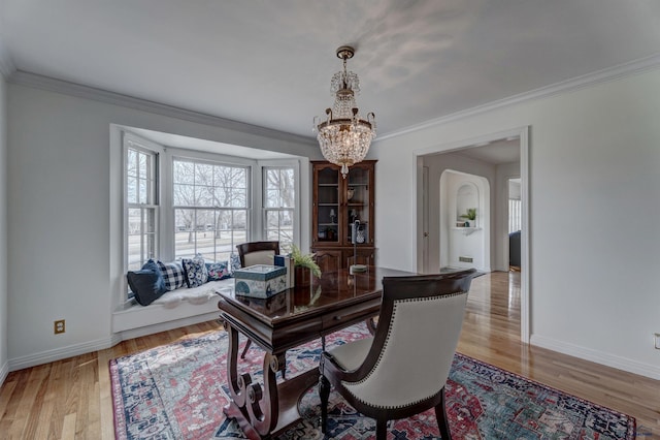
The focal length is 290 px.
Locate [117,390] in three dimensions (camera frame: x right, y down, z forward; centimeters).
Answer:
(-158, 127, 213)

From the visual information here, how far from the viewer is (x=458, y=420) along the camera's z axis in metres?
1.81

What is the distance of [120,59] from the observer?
2.28m

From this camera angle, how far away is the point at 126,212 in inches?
123

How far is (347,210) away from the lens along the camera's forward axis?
447cm

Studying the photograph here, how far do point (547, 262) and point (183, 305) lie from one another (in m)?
3.98

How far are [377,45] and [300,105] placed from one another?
53.1 inches

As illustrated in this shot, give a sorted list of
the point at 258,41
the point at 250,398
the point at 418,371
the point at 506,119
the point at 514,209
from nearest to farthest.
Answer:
1. the point at 418,371
2. the point at 250,398
3. the point at 258,41
4. the point at 506,119
5. the point at 514,209

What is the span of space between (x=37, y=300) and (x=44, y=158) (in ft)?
4.14

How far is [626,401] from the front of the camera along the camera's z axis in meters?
1.99

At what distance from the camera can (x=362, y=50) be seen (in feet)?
6.95

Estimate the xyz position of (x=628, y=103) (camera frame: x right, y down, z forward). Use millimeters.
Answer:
(2506, -974, 2406)

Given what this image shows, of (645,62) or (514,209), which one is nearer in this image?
(645,62)

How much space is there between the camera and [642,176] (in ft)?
7.72

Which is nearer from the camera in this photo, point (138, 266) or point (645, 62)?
point (645, 62)

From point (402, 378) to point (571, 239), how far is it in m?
2.46

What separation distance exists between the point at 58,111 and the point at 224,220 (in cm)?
215

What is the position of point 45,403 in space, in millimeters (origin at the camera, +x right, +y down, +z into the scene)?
(-1971, 1270, 1989)

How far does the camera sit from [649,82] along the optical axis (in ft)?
7.59

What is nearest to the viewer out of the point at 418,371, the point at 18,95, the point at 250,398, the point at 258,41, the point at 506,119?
the point at 418,371

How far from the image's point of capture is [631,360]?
238cm

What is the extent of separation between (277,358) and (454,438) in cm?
116

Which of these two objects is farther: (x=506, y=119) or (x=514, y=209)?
(x=514, y=209)
